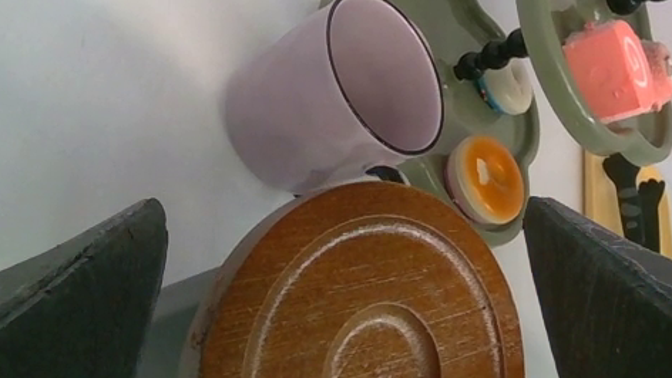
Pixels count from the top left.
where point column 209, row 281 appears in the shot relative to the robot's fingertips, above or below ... below
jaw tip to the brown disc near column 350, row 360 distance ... 0.047 metres
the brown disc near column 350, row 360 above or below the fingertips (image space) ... below
